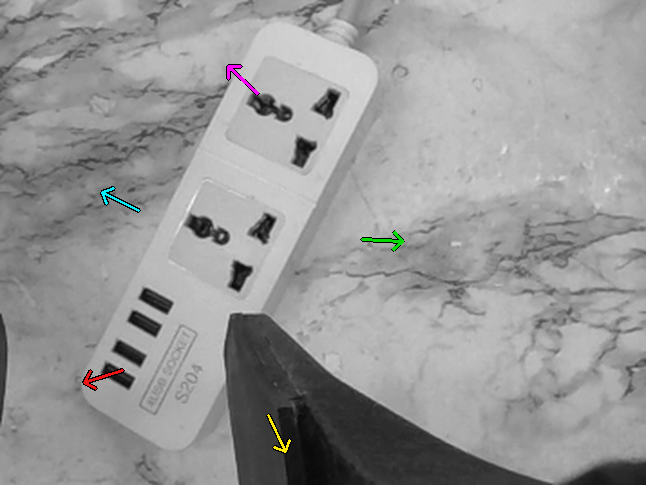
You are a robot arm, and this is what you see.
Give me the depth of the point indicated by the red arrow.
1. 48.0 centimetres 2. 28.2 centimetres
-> 2
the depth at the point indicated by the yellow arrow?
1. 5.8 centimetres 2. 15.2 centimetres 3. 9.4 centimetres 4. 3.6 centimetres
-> 3
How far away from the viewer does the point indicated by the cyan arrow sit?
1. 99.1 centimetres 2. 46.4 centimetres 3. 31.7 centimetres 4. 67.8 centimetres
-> 3
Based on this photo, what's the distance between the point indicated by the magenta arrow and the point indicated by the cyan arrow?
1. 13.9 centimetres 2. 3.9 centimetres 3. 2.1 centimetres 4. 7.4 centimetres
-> 4
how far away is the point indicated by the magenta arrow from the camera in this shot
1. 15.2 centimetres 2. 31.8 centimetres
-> 2
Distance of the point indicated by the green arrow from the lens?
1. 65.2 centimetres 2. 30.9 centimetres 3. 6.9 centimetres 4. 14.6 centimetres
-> 2
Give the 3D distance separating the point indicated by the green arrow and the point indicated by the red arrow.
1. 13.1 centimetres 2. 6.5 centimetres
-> 1
